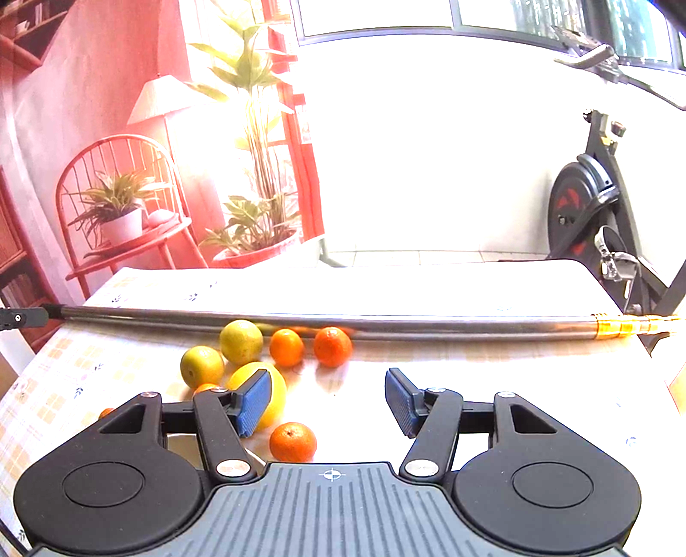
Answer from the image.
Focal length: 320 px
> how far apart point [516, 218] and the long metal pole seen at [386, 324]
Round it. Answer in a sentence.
A straight line from point [516, 218] to the long metal pole seen at [386, 324] would be 128 centimeters long.
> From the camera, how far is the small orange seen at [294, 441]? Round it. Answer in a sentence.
From where the picture was taken, the small orange seen at [294, 441] is about 23 centimeters away.
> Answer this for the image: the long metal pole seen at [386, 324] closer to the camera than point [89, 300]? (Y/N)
Y
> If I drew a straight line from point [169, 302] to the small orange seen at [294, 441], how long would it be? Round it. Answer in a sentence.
The distance from point [169, 302] to the small orange seen at [294, 441] is 35 centimeters.
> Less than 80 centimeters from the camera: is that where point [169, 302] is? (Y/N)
Y
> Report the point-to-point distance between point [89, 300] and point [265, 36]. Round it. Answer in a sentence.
Point [89, 300] and point [265, 36] are 96 centimeters apart.
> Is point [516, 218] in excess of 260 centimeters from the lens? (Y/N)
N
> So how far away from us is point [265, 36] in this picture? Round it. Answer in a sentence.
Point [265, 36] appears at a camera distance of 78 centimeters.
